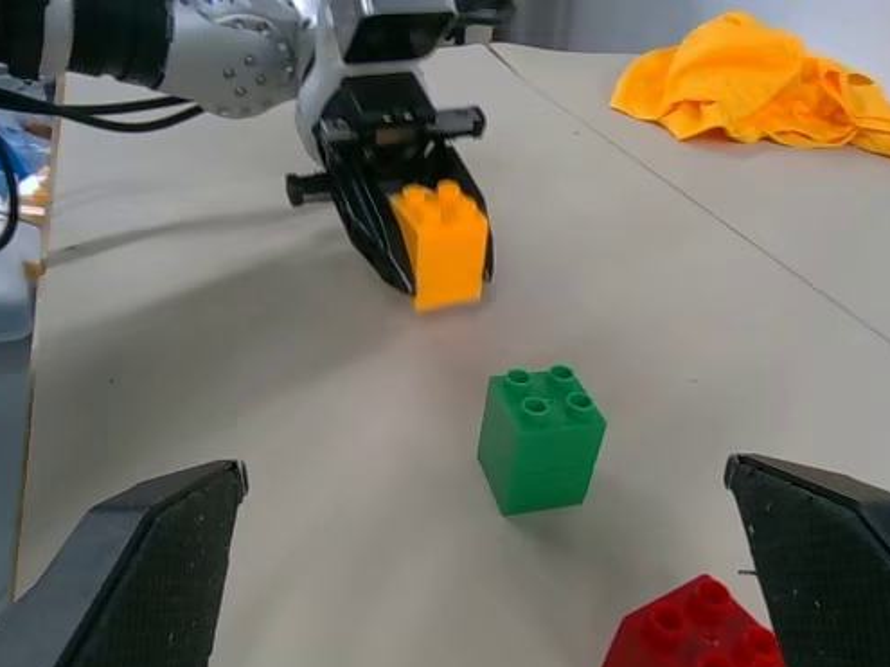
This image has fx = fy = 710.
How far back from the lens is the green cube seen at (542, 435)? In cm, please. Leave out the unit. 22
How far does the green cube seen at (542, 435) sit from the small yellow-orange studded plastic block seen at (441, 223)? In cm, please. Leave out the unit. 13
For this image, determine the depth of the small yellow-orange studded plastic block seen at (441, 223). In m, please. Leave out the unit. 0.31
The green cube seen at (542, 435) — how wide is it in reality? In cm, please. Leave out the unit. 4
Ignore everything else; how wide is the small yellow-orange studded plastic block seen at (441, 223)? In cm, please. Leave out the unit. 4
